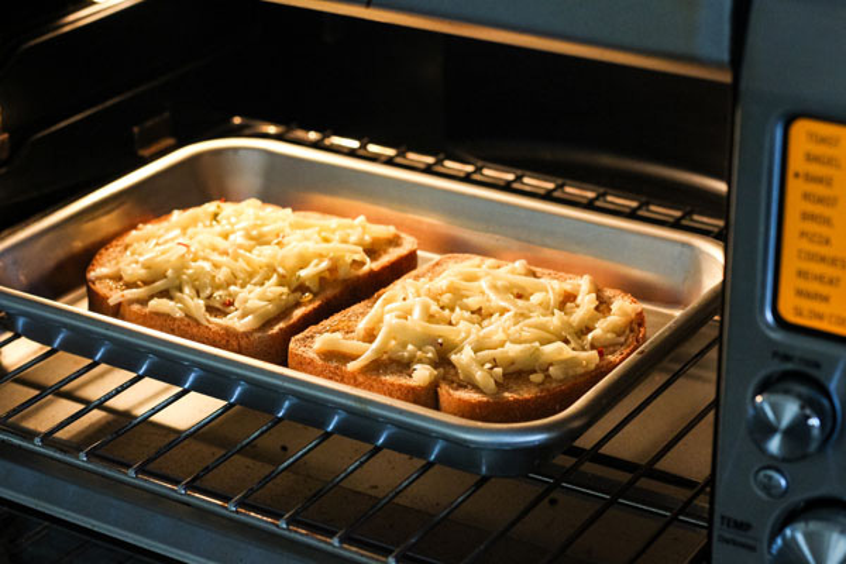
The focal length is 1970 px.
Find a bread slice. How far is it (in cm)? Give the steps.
Location: (451, 385)
Endpoints: (288, 357), (626, 357)
Size in pixels = 626 - 288 = 338 px
Actual size: about 13.9 cm
Depth = focal length * actual size / size in pixels = 1970 * 13.9 / 338 = 81.0 cm
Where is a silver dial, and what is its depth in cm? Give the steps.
Location: (791, 418)
Endpoints: (756, 443), (826, 394)
Size in pixels = sqrt((826 - 756)^2 + (443 - 394)^2) = 85 px
Actual size: about 2.7 cm
Depth = focal length * actual size / size in pixels = 1970 * 2.7 / 85 = 62.6 cm
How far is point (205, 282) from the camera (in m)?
0.892
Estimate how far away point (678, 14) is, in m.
0.606
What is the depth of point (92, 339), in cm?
80.4
